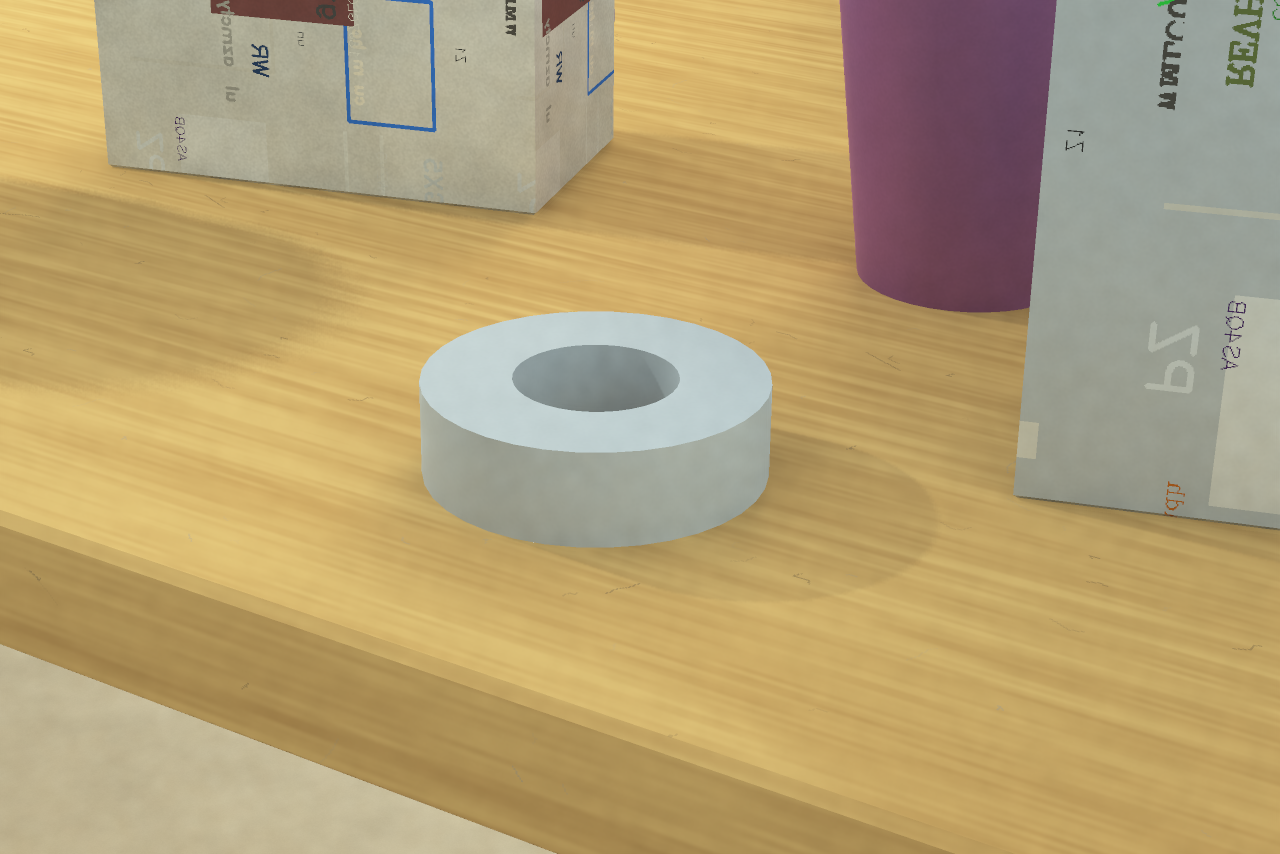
### Judge whether the surface at (1253, 14) lies more than 31 inches away from the camera. Answer yes or no.
no

### Find the distance between the surface at (567, 115) and the camera. Roughly is fine. Write numbers in words.
twenty-four inches

### Does the gap between the lens and the surface at (693, 667) exceed 29 inches? Answer yes or no.
no

